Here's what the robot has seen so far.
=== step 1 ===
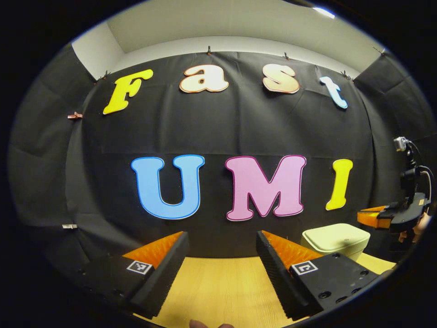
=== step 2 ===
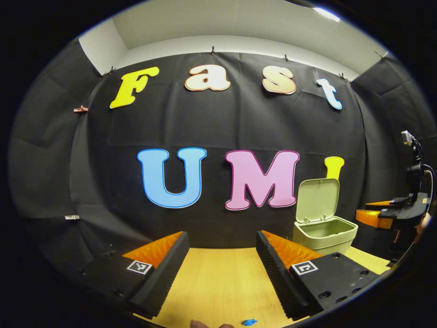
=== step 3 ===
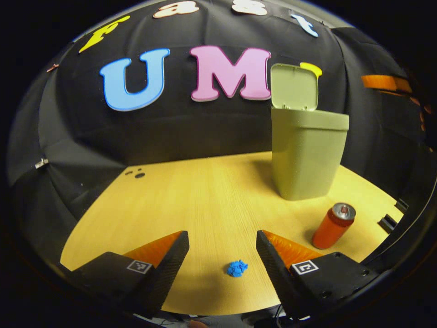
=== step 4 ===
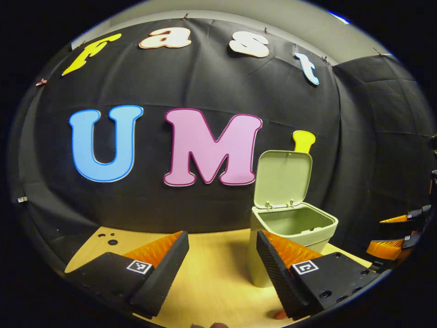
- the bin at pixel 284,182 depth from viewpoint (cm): 41.7
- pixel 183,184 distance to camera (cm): 52.5
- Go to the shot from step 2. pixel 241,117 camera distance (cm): 65.2
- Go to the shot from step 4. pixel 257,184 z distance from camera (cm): 40.8
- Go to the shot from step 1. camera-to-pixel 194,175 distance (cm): 59.1
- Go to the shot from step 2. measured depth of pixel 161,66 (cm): 64.9
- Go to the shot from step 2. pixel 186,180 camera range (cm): 64.4
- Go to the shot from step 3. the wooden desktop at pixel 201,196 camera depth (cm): 44.8
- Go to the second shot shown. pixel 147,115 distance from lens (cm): 64.7
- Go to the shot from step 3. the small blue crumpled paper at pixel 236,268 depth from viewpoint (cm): 19.0
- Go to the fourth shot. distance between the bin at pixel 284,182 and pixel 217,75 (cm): 50.8
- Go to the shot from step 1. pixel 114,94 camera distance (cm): 62.1
